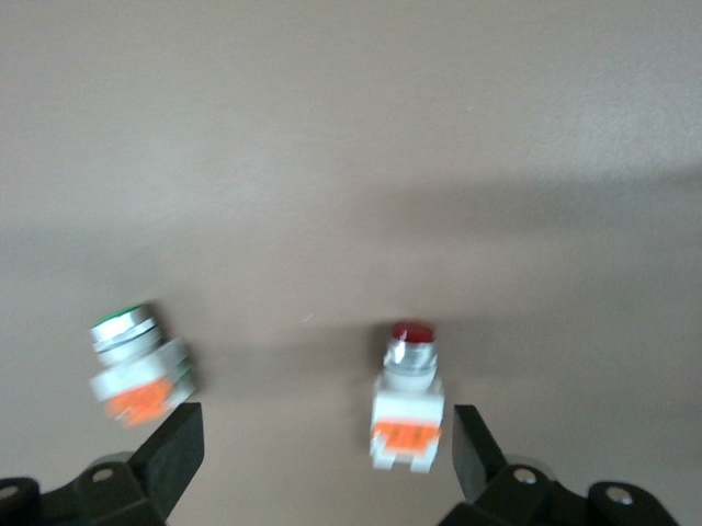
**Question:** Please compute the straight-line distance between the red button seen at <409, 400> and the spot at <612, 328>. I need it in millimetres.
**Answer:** 125 millimeters.

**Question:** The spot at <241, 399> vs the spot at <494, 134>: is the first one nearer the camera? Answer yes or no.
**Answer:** No.

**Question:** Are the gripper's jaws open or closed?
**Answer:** The jaws are open, with a wide gap between them.

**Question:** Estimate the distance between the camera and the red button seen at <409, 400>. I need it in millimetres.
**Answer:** 225 millimeters.

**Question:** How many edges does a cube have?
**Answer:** Twelve edges.

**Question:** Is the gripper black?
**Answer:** Yes, it's black.

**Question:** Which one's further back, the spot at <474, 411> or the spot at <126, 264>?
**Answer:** The spot at <126, 264>.

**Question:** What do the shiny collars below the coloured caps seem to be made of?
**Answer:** They seem to be made of shiny, silvery metal.

